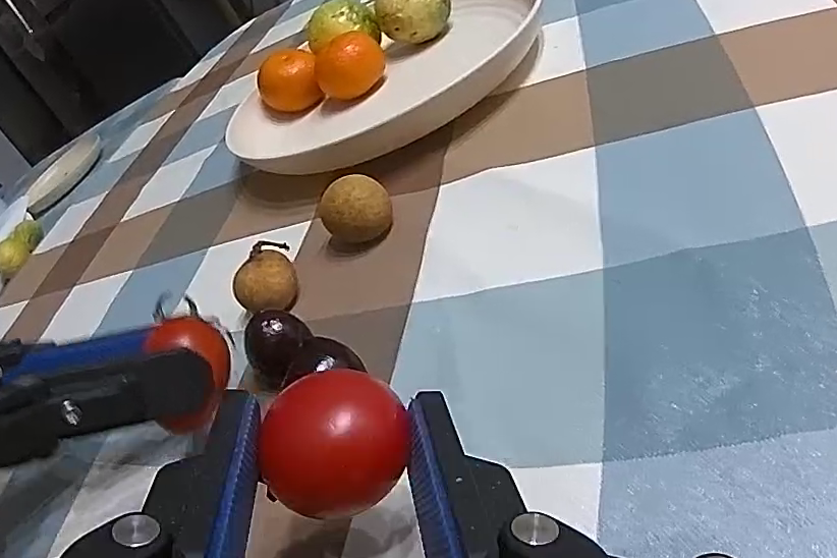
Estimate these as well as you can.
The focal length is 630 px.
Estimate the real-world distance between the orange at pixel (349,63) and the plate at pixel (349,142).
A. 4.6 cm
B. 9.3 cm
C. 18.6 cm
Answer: B
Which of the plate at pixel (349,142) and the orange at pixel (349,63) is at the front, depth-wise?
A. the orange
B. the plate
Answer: B
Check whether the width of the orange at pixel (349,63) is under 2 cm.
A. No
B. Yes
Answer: A
